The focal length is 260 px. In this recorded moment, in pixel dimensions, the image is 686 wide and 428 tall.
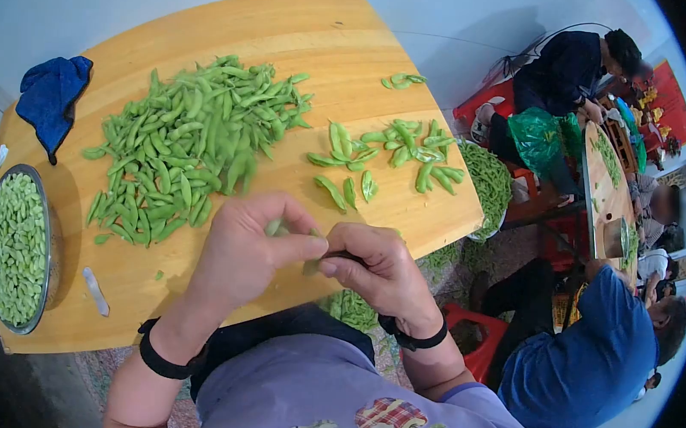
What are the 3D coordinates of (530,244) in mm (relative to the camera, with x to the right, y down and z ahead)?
(1168, 187, 1318)

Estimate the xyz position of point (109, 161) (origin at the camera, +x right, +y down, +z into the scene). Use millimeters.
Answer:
(-338, -77, 267)

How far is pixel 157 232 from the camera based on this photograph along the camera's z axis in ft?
0.86

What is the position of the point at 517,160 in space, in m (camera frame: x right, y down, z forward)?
(1.154, -0.338, 1.423)

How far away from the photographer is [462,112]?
1449 mm

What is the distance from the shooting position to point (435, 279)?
46.81 inches

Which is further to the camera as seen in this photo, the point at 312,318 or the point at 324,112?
the point at 312,318

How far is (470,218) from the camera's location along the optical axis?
39.8cm

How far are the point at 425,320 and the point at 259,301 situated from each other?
188mm

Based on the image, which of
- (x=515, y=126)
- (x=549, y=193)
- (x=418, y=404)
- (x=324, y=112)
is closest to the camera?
(x=418, y=404)

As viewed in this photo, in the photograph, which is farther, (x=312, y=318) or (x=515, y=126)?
(x=515, y=126)

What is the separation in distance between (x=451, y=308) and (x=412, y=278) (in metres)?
1.09

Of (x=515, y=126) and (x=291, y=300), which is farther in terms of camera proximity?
(x=515, y=126)

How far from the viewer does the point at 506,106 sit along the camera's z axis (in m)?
1.32

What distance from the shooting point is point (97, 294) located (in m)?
0.22

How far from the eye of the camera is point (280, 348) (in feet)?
1.19

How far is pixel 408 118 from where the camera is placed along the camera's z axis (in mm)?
401

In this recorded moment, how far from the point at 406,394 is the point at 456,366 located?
0.10m

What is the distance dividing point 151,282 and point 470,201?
48.4 centimetres

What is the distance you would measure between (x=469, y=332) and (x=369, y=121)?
3.252ft

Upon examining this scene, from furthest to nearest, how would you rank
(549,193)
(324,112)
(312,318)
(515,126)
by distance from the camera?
(549,193)
(515,126)
(312,318)
(324,112)

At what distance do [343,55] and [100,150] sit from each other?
0.43m

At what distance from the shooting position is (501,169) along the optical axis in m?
0.99
